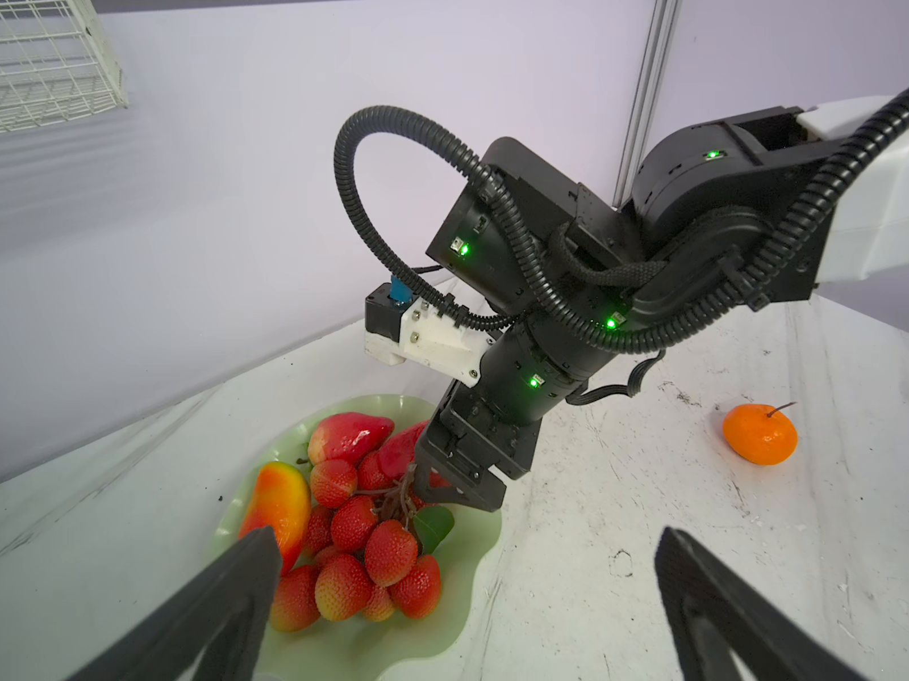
claw alignment to the pale strawberry @ <341, 592> (centimeters): 8.9 left, 18.4 down
the pale green fruit bowl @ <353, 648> alignment move from the gripper axis (centimeters): 8.2 left, 22.2 down
end effector advance needed to reach the pale strawberry @ <341, 592> (centimeters): 10.5
fingertips to the pale green fruit bowl along approach axis (centimeters): 9.0
